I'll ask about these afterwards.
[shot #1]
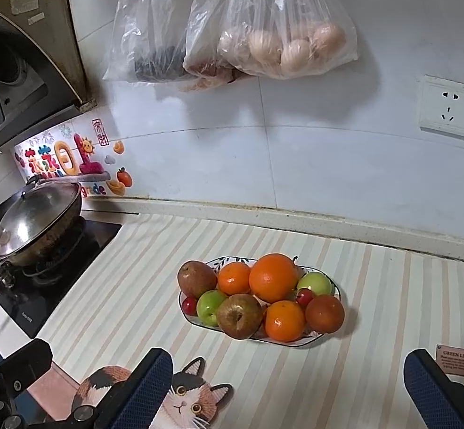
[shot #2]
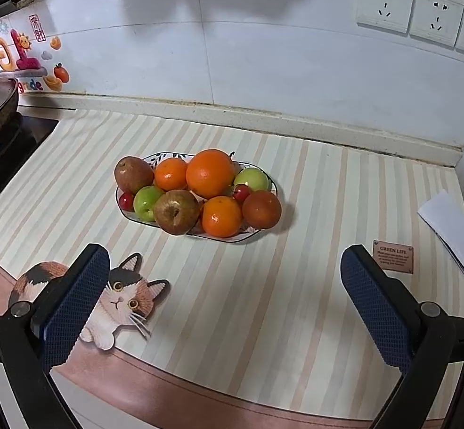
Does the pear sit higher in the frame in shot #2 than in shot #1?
yes

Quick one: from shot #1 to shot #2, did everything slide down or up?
up

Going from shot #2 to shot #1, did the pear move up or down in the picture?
down

